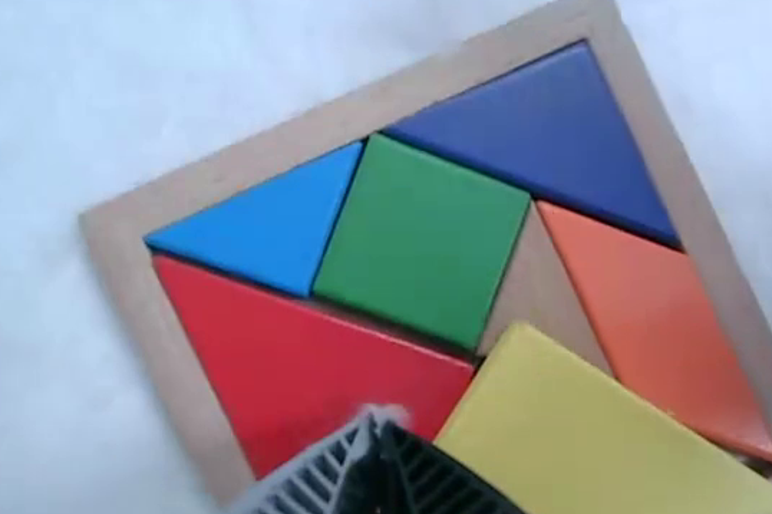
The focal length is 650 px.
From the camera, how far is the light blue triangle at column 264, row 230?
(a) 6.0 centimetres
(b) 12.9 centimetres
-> (b) 12.9 centimetres
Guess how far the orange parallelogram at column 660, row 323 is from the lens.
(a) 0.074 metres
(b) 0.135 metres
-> (b) 0.135 metres
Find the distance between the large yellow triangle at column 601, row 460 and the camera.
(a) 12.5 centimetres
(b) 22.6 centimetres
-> (a) 12.5 centimetres
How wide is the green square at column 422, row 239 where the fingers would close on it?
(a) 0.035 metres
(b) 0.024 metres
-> (a) 0.035 metres
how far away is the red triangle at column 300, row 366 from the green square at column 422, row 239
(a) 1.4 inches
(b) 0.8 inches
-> (a) 1.4 inches
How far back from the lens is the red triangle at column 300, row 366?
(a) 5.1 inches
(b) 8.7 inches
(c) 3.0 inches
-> (a) 5.1 inches
